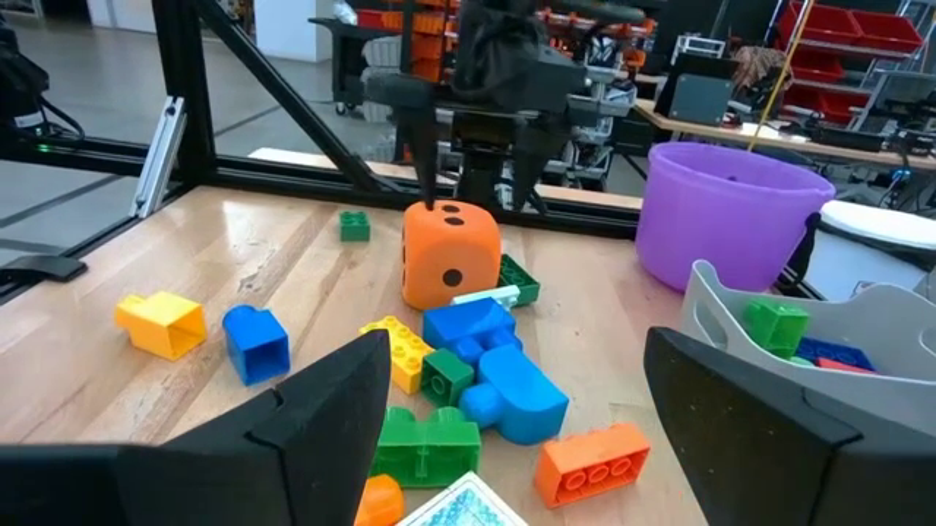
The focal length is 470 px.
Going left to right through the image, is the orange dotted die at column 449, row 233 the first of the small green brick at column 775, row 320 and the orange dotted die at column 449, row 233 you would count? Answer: yes
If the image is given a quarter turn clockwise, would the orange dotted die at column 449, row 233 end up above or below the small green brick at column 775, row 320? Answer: above
